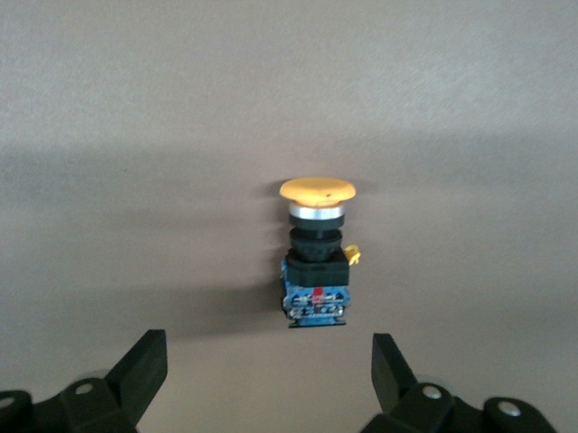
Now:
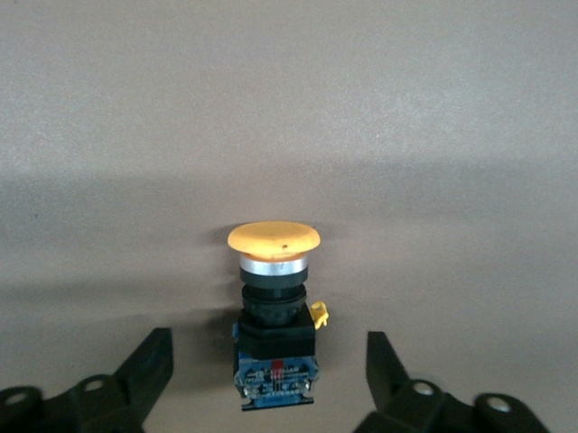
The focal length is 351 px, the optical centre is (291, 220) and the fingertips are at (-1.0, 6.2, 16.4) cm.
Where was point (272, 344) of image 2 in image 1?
[314, 275]
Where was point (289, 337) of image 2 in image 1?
[328, 270]
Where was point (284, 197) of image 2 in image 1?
[324, 157]
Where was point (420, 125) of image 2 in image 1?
[444, 95]
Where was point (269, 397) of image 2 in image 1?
[310, 318]
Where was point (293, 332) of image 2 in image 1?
[332, 266]
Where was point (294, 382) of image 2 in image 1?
[331, 306]
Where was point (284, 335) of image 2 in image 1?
[324, 268]
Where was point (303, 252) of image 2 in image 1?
[343, 200]
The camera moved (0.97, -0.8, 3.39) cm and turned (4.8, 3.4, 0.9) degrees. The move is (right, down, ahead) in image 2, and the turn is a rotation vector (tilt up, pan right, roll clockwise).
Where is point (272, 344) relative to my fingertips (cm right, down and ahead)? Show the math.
Same point in image 1: (314, 275)
Lens distortion: small
Corrected for the turn = (314, 275) rotated by (-4.8, -3.4, -0.9) degrees = (294, 305)
Shift in y = 305 − 344 = -39 px
Pixels from centre = 305 − 220 = 85 px
Depth = (focal length × move down − pixels from centre × move ahead) / shift = (351 × (-0.8) − 85 × 3.39) / (-39) = (-280.8 − 288.15) / (-39) = -568.95 / (-39) = 14.6 cm
Right of the camera = (x − centre x) × depth / focal length = (272 − 291) × 14.6 / 351 = -0.8 cm
Down from the camera = (y − centre y) × depth / focal length = (344 − 220) × 14.6 / 351 = 5.2 cm
Offset = (right, down, depth) − fingertips = (-0.8, 5.2, 14.6) − (-1.0, 6.2, 16.4) = (0.2, -1.0, -1.8) cm
Would the fingertips close on that exact spot? maybe
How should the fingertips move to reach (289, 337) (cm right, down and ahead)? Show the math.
Same point in image 1: (328, 270)
Lens distortion: small
Corrected for the turn = (328, 270) rotated by (-4.8, -3.4, -0.9) degrees = (308, 300)
Shift in y = 300 − 337 = -37 px
Pixels from centre = 300 − 220 = 80 px
Depth = (focal length × move down − pixels from centre × move ahead) / shift = (351 × (-0.8) − 80 × 3.39) / (-37) = (-280.8 − 271.2) / (-37) = -552 / (-37) = 14.9 cm
Right of the camera = (x − centre x) × depth / focal length = (289 − 291) × 14.9 / 351 = -0.1 cm
Down from the camera = (y − centre y) × depth / focal length = (337 − 220) × 14.9 / 351 = 5.0 cm
Offset = (right, down, depth) − fingertips = (-0.1, 5.0, 14.9) − (-1.0, 6.2, 16.4) = (0.9, -1.2, -1.5) cm
Would the fingertips close on that exact spot? maybe
